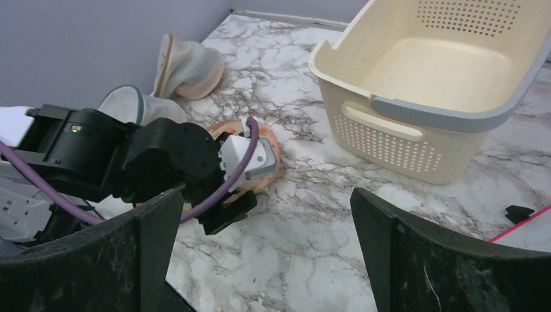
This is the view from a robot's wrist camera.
In camera coordinates, point <28, 151> has a depth of 24 centimetres.
From where the picture was taken, point <445, 272> is about 7 centimetres away.
The camera sees point <431, 103> at a depth of 54 centimetres.
